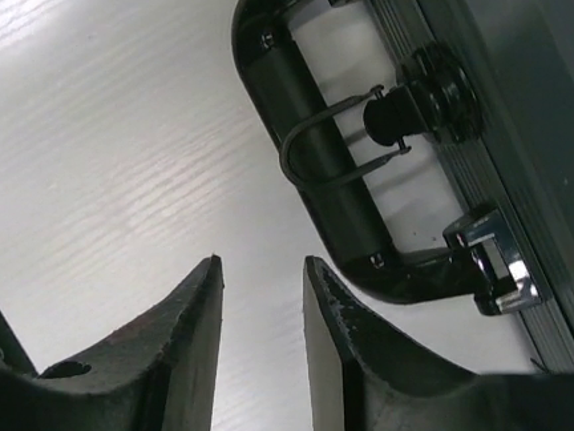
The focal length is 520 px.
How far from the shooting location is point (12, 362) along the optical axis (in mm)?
224

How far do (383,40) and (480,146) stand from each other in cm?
7.0

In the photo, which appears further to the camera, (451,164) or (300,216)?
(300,216)

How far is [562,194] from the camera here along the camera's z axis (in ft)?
0.450

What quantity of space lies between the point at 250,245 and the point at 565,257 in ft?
0.394

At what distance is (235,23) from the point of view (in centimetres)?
19.7

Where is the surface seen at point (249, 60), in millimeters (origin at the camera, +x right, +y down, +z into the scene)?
(-15, -59, 197)

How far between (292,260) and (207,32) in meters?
0.101

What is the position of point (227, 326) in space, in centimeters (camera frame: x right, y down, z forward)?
(-2.6, 4.8, 22.5)

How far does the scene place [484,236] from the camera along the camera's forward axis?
176 millimetres

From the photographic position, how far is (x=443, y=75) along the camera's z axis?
0.517 feet

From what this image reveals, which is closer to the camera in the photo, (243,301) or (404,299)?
(404,299)

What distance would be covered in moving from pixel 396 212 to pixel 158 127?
10.6 centimetres

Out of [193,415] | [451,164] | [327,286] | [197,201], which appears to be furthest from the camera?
[197,201]

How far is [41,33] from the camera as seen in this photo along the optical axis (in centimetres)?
20.9

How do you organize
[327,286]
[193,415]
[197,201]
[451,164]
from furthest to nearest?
[197,201] > [451,164] > [327,286] > [193,415]

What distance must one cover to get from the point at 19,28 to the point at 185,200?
98mm

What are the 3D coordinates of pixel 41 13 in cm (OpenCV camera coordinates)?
(-10.1, -8.3, 20.8)

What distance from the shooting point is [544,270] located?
0.543ft

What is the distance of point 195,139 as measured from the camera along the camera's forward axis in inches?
8.51

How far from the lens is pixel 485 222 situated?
0.175m

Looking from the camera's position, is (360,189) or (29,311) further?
(29,311)

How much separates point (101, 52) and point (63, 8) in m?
0.024
